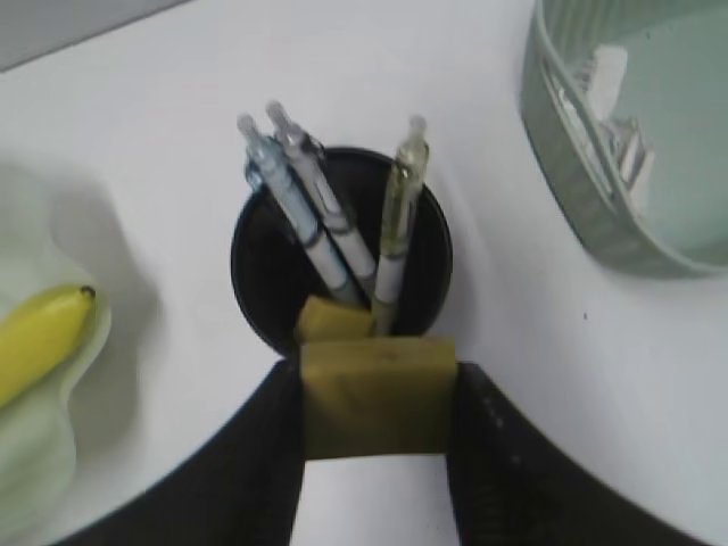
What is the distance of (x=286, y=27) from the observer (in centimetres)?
33.3

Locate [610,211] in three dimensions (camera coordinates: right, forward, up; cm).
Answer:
(10.7, 24.4, 1.8)

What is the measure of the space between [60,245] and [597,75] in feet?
1.023

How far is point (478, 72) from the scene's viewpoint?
0.325 m

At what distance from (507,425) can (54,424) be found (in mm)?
245

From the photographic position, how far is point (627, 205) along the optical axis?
227mm

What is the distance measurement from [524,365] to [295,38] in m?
0.227

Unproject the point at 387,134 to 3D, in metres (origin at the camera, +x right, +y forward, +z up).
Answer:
(0.013, 0.320, 0.067)

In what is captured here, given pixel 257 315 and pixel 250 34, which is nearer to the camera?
pixel 257 315

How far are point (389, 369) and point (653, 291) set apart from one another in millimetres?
236

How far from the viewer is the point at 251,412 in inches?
3.71

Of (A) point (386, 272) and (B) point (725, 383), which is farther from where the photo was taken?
(B) point (725, 383)

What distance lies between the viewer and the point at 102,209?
31.4 centimetres

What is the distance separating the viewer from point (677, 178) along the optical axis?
0.310 meters

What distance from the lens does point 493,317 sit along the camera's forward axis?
0.976 feet

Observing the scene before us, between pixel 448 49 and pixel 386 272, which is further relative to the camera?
pixel 448 49

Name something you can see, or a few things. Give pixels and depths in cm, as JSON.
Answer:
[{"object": "olive-and-white eraser", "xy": [374, 404], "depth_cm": 11.4}]

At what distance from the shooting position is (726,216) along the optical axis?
30.5 centimetres
